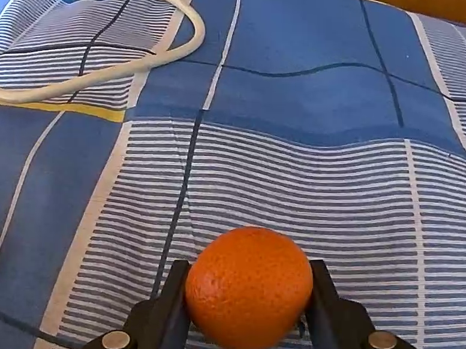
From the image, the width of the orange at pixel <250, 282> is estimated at 3.2 centimetres.
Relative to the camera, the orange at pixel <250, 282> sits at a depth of 9.3 centimetres.
